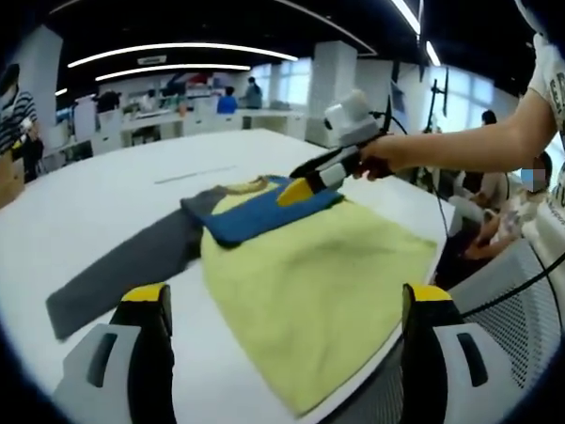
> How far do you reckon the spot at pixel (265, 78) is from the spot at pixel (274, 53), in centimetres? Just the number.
106.3
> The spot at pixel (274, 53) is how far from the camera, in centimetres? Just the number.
426.9
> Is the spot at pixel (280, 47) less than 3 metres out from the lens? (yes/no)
No.
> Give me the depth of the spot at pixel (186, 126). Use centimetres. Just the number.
200.1
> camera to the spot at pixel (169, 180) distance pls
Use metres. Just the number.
0.466
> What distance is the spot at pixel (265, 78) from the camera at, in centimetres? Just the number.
525.8
